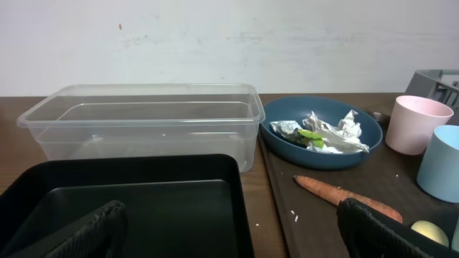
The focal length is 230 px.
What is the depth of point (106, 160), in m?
0.318
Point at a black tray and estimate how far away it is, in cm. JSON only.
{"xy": [179, 192], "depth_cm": 31.9}
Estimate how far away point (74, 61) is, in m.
0.558
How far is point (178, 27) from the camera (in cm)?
53.5
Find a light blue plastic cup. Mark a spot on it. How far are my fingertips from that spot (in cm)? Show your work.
Where the fingertips would meet: at (228, 211), depth ≈ 9.5 cm
Light blue plastic cup: at (439, 170), depth ≈ 29.6 cm
Forward = object depth − fingertip depth = 29.6 − 9.5 = 20.1 cm
Right of the fingertips ≈ 26.8 cm
Down from the fingertips ≈ 2.0 cm
Total distance = √(forward² + right² + down²) = √(20.1² + 26.8² + 2.0²) = 33.6 cm
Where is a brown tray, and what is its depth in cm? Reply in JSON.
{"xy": [381, 179], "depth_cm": 34.6}
